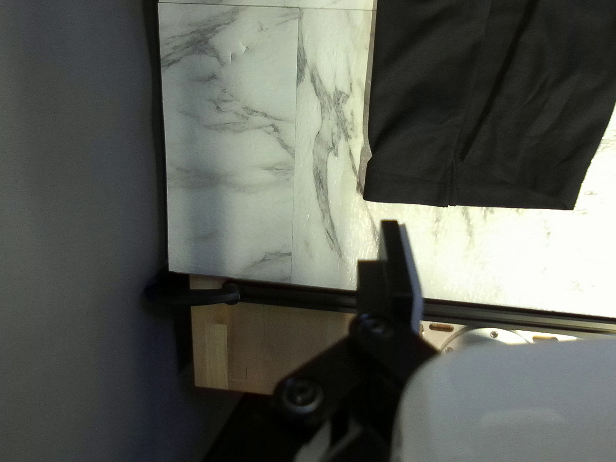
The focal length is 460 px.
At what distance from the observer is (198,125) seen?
544 millimetres

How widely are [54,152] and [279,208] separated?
0.229m

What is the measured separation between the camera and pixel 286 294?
22.20 inches

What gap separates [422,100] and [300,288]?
0.259 metres

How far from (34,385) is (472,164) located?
0.465 metres

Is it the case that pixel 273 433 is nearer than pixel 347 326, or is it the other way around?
pixel 273 433

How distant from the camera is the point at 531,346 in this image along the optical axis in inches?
2.91

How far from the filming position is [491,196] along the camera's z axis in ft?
1.598

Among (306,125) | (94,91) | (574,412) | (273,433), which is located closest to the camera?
(574,412)

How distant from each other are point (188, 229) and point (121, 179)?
0.327 ft

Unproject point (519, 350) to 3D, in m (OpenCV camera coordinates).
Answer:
(0.035, 0.020, 0.074)

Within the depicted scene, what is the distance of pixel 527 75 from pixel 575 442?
47.1cm

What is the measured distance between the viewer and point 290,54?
0.503 metres

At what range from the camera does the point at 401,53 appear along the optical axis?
469 mm

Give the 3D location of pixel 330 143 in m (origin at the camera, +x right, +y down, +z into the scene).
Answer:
(0.026, -0.097, 0.517)

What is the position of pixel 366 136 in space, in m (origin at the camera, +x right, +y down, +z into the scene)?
(0.064, -0.104, 0.507)

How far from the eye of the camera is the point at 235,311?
602mm

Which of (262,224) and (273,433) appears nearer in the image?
(273,433)

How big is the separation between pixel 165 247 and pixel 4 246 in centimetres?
22.1

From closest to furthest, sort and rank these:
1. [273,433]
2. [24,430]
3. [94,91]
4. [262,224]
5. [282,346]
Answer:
[273,433], [24,430], [94,91], [262,224], [282,346]

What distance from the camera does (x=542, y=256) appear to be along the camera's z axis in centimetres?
49.8

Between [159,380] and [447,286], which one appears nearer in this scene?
[447,286]

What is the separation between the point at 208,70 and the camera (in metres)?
0.526
